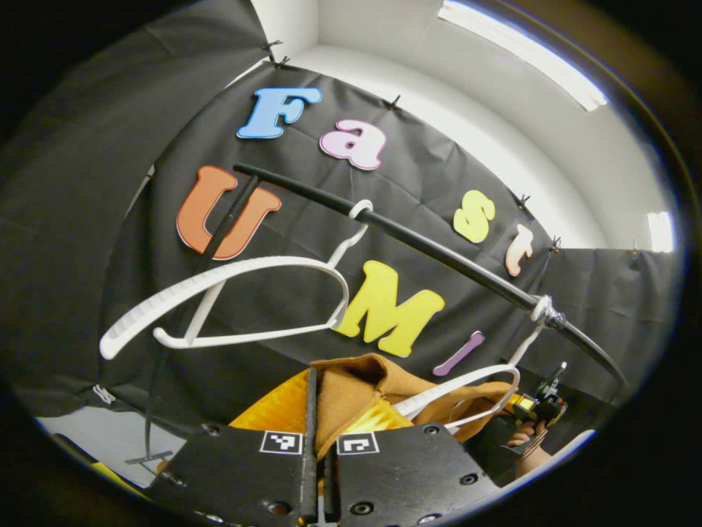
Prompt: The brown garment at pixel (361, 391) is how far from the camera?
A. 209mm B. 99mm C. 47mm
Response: B. 99mm

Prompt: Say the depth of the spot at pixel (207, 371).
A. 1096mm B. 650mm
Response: B. 650mm

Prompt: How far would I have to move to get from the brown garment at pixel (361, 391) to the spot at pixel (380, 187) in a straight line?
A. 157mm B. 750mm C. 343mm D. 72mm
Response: B. 750mm

